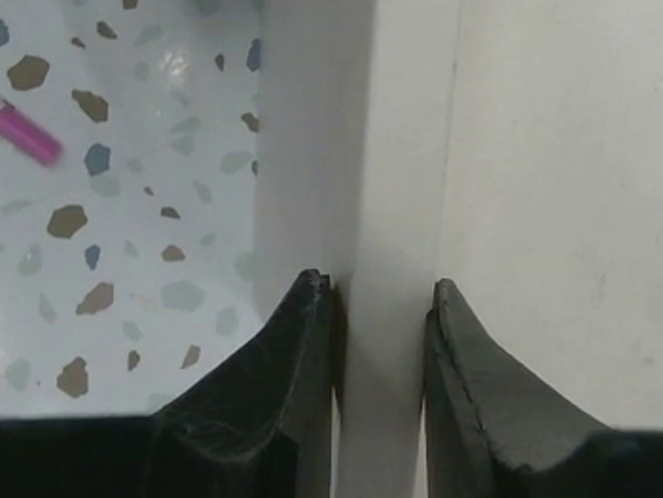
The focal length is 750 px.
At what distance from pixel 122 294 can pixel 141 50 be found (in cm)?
11.9

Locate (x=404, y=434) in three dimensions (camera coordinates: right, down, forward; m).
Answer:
(0.012, 0.031, 0.127)

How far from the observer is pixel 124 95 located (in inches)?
14.19

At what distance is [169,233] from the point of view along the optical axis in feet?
1.239

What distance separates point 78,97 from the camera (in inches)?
14.00

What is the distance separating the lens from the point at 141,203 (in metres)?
0.372

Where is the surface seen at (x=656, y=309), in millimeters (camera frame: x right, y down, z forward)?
(83, 16, 186)

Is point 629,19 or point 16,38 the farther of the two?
point 16,38

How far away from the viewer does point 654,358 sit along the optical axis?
0.190 meters

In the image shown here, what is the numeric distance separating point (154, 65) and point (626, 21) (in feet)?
0.802

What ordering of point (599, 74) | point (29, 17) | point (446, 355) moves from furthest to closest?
1. point (29, 17)
2. point (599, 74)
3. point (446, 355)

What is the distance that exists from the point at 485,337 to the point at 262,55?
0.916 feet

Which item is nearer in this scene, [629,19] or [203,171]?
[629,19]

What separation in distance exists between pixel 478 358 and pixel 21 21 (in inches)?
12.46

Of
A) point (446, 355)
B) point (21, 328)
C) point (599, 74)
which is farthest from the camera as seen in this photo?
point (21, 328)

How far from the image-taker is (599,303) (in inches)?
7.23

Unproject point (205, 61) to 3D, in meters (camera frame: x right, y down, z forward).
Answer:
(-0.062, -0.092, 0.366)

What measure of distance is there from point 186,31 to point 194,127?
47mm

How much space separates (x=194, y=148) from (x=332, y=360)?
11.36 inches

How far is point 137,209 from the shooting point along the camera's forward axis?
0.372 metres

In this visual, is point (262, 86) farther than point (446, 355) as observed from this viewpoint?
Yes

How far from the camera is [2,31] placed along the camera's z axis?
34.3 cm

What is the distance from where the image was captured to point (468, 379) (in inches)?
3.61
